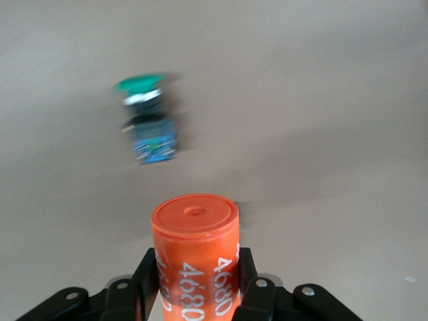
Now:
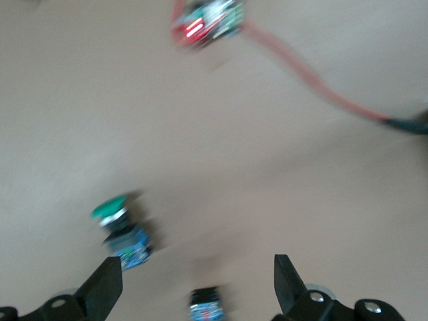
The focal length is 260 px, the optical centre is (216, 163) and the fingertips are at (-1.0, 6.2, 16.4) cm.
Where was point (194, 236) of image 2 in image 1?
[230, 144]
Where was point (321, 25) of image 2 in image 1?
out of view
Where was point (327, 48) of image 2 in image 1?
out of view
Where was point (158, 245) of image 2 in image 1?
[187, 145]
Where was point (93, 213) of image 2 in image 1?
[120, 85]
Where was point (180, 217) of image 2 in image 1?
[220, 118]
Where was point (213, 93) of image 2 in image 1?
out of view
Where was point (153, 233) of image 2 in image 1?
[183, 129]
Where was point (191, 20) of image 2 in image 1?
out of view
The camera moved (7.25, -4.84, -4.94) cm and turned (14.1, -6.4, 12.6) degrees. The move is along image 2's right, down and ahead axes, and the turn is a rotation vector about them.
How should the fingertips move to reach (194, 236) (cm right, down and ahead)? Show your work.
Match in image 1: (230, 144)
Lens distortion: small
With the camera's turn undone = (230, 144) rotated by (-14.1, 6.4, -12.6) degrees = (262, 202)
Shift in x = 262 − 194 = 68 px
Pixels from centre = 262 − 216 = 46 px
Depth = (focal length × move right − pixels from centre × move ahead) ÷ shift = (260 × 7.25 − 46 × (-4.94)) ÷ 68 = (1885 − (-227.24)) ÷ 68 = 2112.24 ÷ 68 = 31.1 cm
Right of the camera = (x − centre x) × depth ÷ focal length = (194 − 216) × 31.1 ÷ 260 = -2.6 cm
Down from the camera = (y − centre y) × depth ÷ focal length = (236 − 163) × 31.1 ÷ 260 = 8.7 cm
From the fingertips = (right, down, depth) − fingertips = (-2.6, 8.7, 31.1) − (-1.0, 6.2, 16.4) = (-1.6, 2.5, 14.7) cm
If I closed now, would that point be between the fingertips? no
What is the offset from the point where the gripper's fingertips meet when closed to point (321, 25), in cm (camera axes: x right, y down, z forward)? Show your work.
Match in image 1: out of view, so can't triangulate
Estimated depth ≈ 27.2 cm
Right of the camera ≈ 11.1 cm
Down from the camera ≈ -14.6 cm
From the fingertips = (right, down, depth) − fingertips = (11.1, -14.6, 27.2) − (-1.0, 6.2, 16.4) = (12.1, -20.8, 10.8) cm
If I closed now, would that point be between the fingertips? no
